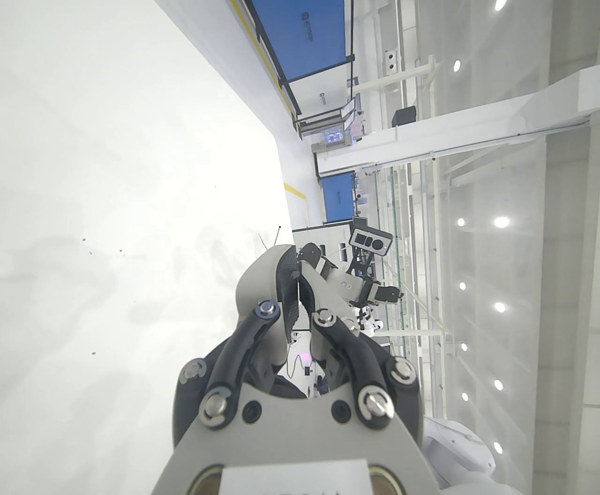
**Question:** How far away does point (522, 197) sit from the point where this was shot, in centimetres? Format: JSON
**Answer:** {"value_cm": 283.3}

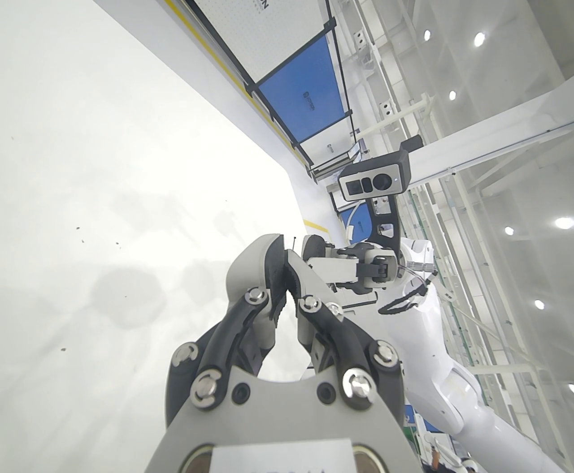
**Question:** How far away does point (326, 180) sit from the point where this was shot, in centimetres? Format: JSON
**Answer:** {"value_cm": 423.1}

